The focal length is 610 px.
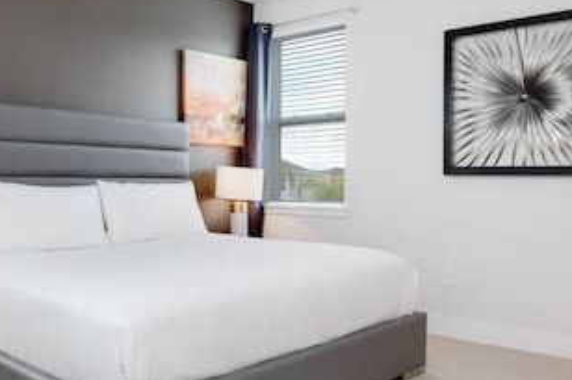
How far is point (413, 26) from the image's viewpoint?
4475 mm

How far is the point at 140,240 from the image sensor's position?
389 centimetres

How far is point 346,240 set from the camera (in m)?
4.86

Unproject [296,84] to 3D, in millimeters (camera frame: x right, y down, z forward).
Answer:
(87, -919, 5291)

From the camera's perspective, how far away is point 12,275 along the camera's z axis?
259cm

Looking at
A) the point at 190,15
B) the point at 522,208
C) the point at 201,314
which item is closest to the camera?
the point at 201,314

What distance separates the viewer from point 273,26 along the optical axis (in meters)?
5.33

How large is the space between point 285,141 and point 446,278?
1892 mm

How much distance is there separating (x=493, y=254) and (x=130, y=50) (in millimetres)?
2997

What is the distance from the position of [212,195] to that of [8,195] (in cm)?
205

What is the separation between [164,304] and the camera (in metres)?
2.08

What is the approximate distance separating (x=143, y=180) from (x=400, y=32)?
2.20 m

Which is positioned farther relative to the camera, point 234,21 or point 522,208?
point 234,21

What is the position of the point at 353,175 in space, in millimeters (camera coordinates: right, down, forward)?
(534, -117, 4820)

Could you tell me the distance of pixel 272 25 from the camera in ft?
17.5

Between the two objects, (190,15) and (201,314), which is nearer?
(201,314)

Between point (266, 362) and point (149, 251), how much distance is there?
4.15 feet

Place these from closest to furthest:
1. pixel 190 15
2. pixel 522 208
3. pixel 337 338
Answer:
pixel 337 338
pixel 522 208
pixel 190 15

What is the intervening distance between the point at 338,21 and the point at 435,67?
953 mm

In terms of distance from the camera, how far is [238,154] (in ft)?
17.8

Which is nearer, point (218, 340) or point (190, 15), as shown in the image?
point (218, 340)

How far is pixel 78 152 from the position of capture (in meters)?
4.08

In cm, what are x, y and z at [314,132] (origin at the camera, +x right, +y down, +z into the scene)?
(24, -49, 517)
